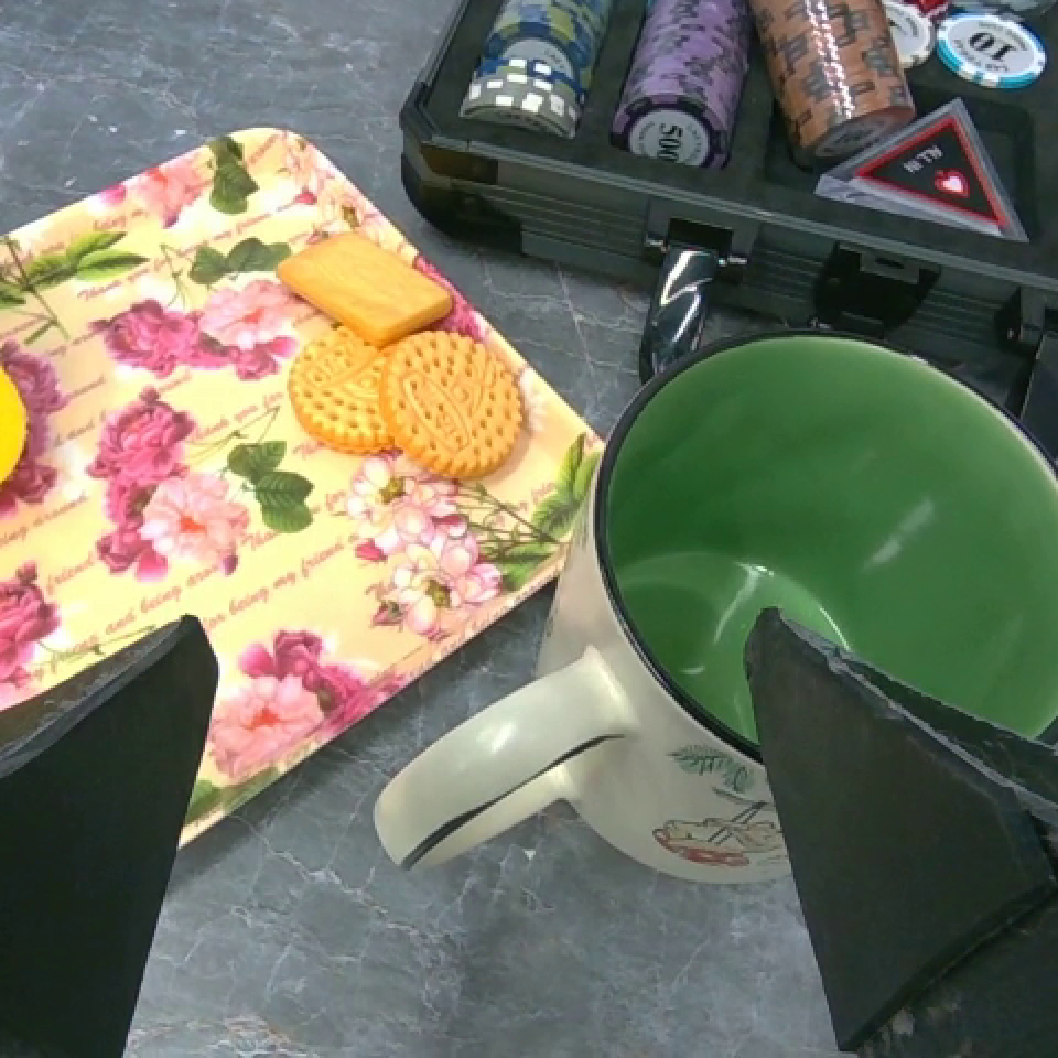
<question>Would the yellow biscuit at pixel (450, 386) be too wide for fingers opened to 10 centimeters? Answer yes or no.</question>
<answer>no</answer>
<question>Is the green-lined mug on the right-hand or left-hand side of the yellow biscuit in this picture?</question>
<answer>right</answer>
